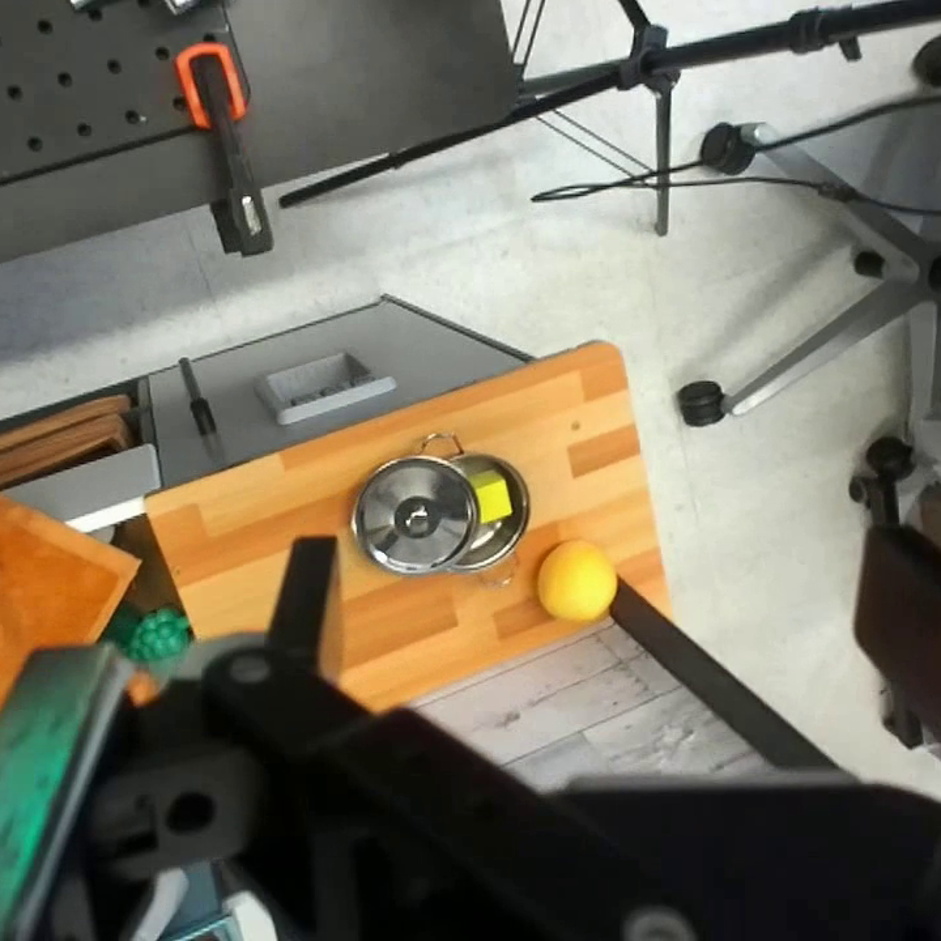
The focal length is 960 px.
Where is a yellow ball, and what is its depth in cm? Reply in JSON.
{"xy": [577, 582], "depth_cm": 76.7}
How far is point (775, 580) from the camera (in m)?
1.581
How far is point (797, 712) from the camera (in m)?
1.684
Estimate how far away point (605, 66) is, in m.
0.918
